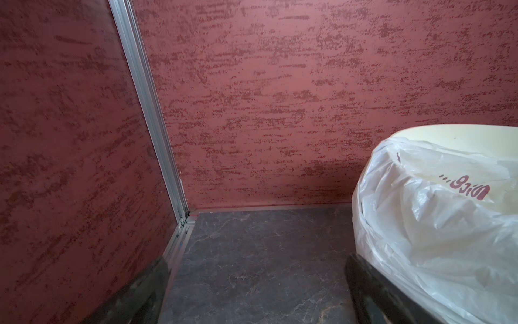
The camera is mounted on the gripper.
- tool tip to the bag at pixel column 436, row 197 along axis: 0.045 m.
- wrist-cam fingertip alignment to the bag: 0.131 m right / 0.005 m up.
